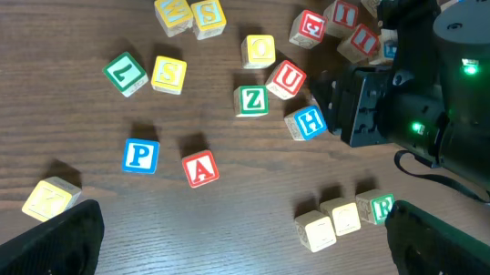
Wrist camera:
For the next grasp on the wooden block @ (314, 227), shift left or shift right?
Confirmed: right.
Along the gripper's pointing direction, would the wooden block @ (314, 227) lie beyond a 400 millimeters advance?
No
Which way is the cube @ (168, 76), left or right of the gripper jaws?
Hmm, left.
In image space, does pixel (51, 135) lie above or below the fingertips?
Pixel (51, 135) appears above the fingertips in the photo.
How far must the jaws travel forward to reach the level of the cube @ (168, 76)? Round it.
About 21 centimeters.
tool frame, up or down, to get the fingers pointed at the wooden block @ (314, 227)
It's down.
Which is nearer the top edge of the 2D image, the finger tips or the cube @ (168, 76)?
The cube @ (168, 76) is nearer the top of the 2D image than the finger tips.
